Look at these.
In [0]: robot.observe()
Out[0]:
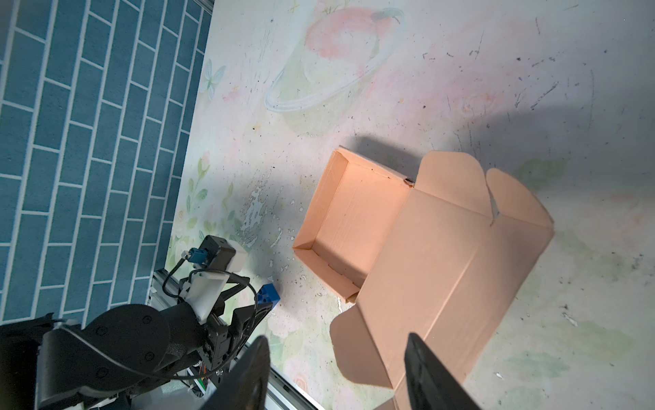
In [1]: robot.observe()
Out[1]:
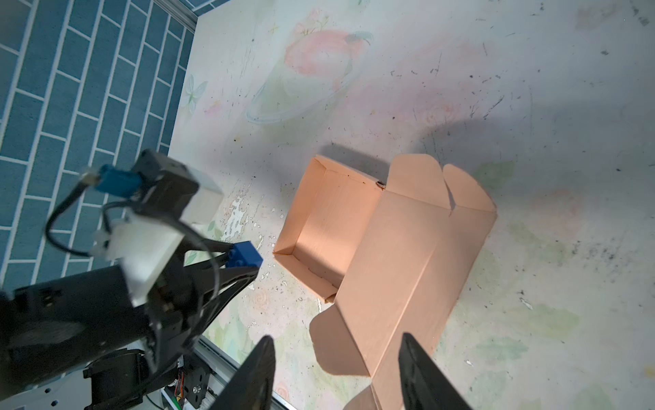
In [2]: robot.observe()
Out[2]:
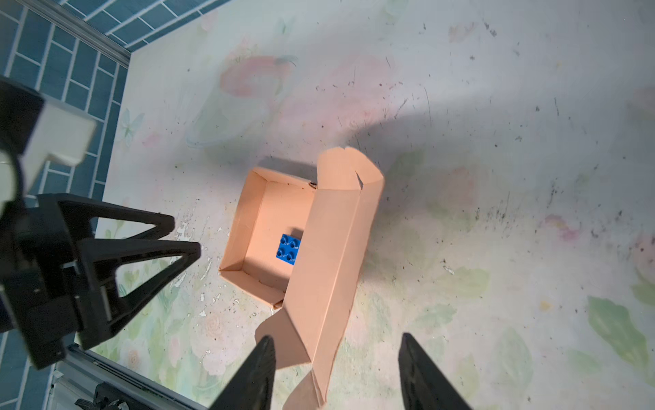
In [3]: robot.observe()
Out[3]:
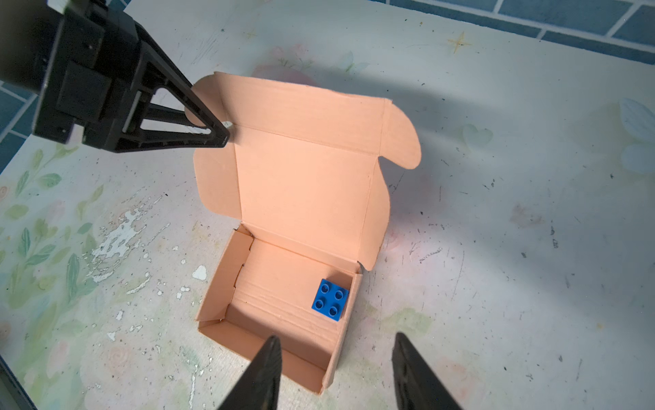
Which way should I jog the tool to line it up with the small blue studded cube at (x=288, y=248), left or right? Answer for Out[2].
Left

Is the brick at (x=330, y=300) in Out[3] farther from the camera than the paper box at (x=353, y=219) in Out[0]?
No

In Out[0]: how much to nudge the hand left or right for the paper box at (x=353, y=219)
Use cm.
3.3 cm to the right

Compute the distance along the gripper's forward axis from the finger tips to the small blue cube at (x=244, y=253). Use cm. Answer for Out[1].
Roughly 14.4 cm

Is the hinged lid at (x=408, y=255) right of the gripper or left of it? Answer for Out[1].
Right

